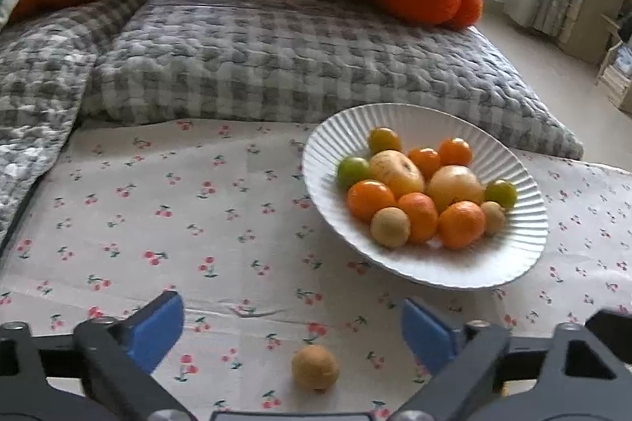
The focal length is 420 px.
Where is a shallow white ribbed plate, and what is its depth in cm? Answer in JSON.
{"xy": [498, 259], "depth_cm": 28.5}
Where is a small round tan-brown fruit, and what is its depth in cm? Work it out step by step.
Pixel: (315, 367)
Opposite edges: (291, 368), (339, 368)
Size in pixels = 339 − 291 = 48 px
Actual size ≈ 2.8 cm
Distance from the camera = focal length × actual size / size in pixels = 420 × 2.8 / 48 = 24.5 cm
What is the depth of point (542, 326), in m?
0.285
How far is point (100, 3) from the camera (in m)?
0.495
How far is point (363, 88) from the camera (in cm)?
41.3
